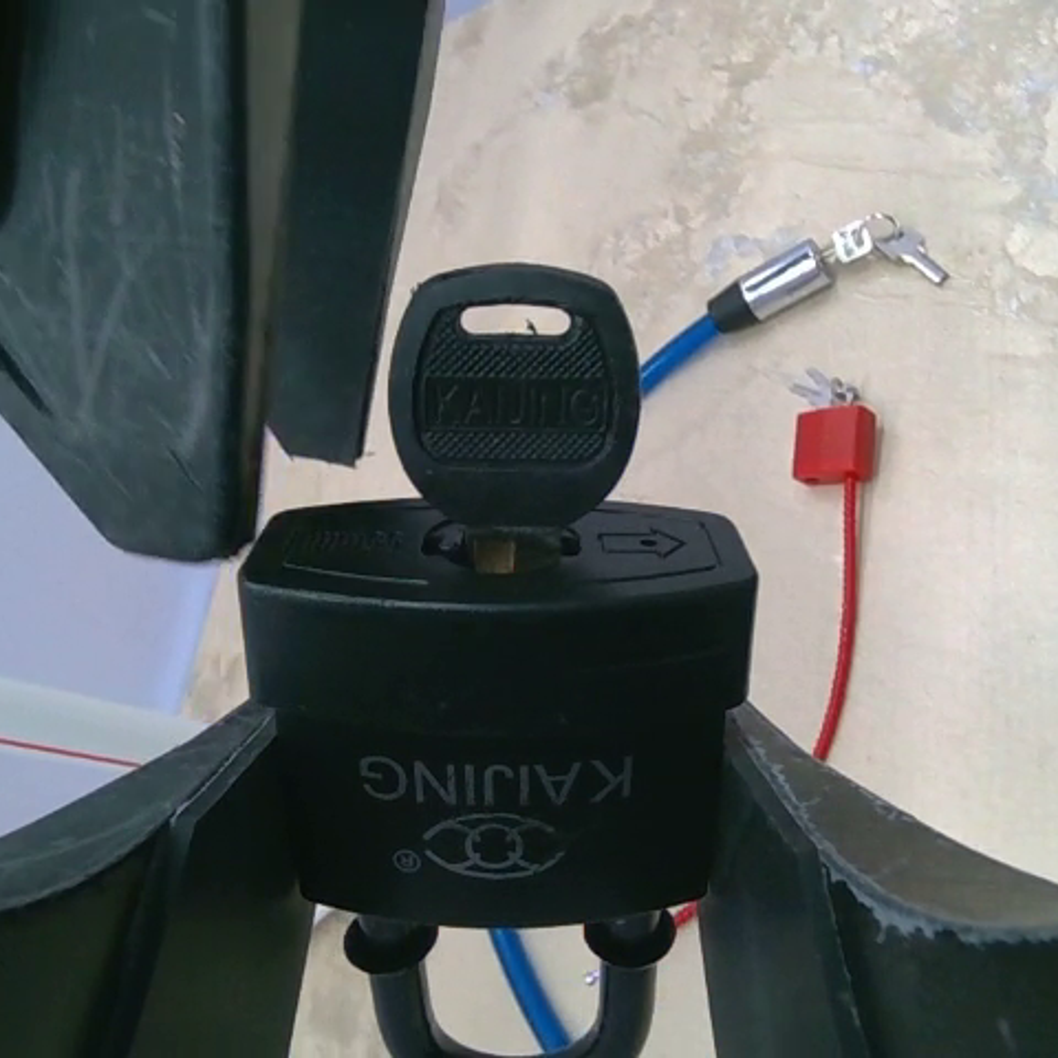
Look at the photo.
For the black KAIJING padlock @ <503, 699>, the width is 0.055 m.
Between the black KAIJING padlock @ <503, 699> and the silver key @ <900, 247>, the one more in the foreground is the black KAIJING padlock.
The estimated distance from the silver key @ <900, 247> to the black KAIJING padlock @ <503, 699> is 0.416 m.
